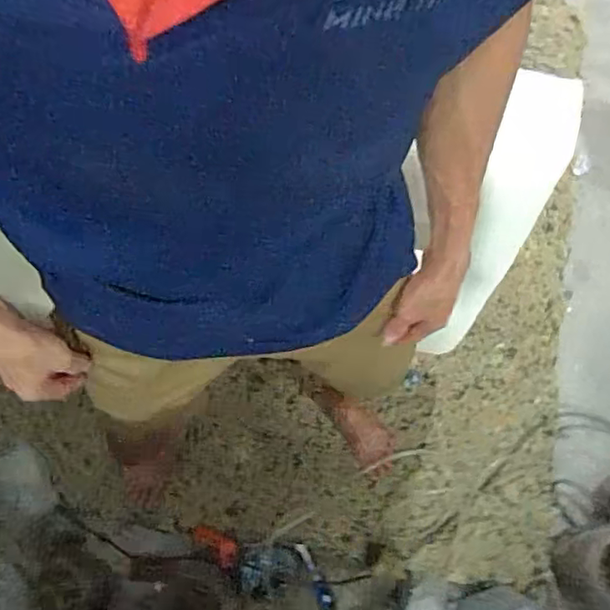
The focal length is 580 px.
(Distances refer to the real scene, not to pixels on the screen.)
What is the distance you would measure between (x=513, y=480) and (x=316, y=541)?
467 mm

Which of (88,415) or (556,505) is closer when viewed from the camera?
(556,505)

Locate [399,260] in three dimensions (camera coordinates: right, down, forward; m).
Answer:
(0.085, -0.037, 0.523)

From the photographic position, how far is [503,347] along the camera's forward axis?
1.379 m

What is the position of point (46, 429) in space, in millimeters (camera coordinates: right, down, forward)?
(-613, 303, 1356)

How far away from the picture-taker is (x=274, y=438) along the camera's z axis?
1.326 m

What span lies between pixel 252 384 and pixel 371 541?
0.455m

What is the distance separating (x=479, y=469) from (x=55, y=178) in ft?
3.684

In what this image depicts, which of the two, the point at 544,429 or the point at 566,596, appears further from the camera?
the point at 544,429

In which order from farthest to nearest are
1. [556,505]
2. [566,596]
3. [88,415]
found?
[88,415]
[556,505]
[566,596]

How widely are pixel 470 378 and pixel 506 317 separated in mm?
179

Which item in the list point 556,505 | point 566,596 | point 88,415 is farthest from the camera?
point 88,415

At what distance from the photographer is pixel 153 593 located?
1.192m

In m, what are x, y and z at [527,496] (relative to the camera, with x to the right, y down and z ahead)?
(0.503, 0.435, 1.246)

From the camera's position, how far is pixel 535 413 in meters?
1.323

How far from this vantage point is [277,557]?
47.34 inches

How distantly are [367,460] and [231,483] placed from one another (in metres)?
0.318

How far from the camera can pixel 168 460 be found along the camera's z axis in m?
1.329

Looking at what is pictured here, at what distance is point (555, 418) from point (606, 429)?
0.133m

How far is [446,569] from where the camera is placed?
3.863 feet

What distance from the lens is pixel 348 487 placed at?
4.186 feet

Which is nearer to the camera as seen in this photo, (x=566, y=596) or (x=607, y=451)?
(x=566, y=596)

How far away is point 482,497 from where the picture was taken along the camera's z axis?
1.241m
